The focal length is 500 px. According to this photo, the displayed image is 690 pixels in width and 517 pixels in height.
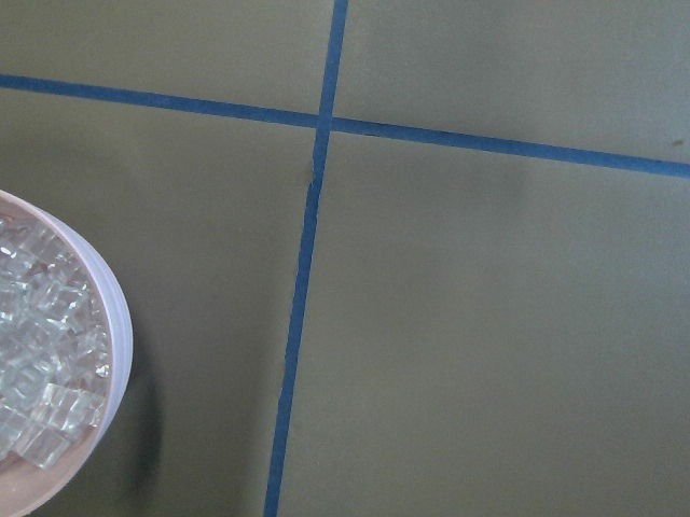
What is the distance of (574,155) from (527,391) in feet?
0.583

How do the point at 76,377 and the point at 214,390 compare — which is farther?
the point at 214,390

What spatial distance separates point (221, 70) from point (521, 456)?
363 mm

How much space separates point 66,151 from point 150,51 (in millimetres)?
98

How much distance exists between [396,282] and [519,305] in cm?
9.2

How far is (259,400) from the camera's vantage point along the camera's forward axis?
0.372 metres

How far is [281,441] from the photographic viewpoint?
372 mm

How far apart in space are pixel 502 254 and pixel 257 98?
0.215 meters

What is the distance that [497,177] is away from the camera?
36.7 cm

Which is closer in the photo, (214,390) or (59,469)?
(59,469)

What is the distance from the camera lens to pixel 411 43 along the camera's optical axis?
0.367 meters

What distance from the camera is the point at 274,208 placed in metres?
0.370

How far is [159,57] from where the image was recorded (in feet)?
1.213

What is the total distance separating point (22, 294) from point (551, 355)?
364 millimetres

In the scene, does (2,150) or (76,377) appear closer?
(76,377)

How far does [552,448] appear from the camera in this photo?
14.56 inches

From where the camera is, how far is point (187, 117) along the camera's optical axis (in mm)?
370

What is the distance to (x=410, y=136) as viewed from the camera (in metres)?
0.368

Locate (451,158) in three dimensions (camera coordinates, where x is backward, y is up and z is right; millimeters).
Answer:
(-368, 72, 77)

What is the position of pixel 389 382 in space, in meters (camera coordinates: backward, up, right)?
(-0.371, -0.094, 0.032)

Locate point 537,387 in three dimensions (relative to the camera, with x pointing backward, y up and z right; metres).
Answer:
(-0.369, -0.097, 0.142)
